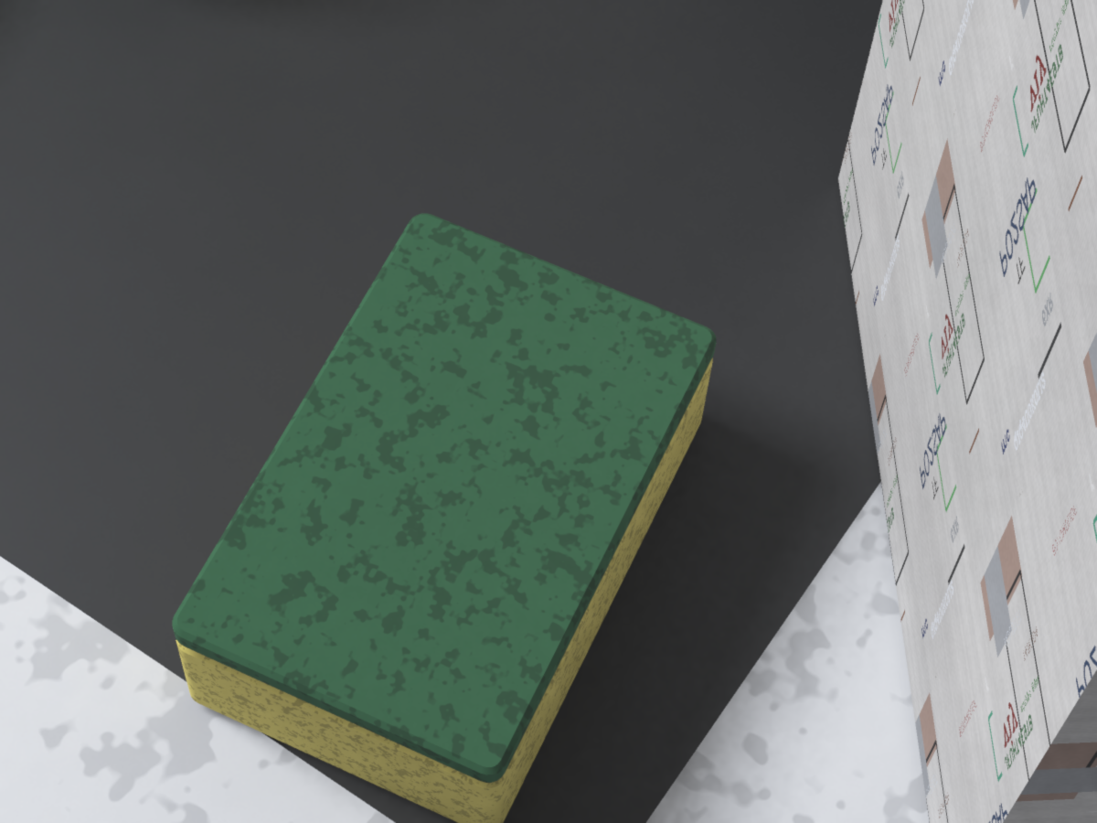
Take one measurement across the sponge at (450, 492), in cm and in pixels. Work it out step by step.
True size ≈ 10.7 cm
Edge pixels: (319, 758), (561, 268)
Size in the image = √((561 - 319)² + (758 - 268)²) = 547 px
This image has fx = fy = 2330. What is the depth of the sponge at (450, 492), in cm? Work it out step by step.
Depth = focal length · true size / size in the image = 2330 · 10.7 / 547 = 45.6 cm
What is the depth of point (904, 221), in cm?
45.1
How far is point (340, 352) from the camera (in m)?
0.453
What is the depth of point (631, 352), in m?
0.456
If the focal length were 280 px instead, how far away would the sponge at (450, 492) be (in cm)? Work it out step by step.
Depth = focal length · true size / size in the image = 280 · 10.7 / 547 = 5.5 cm
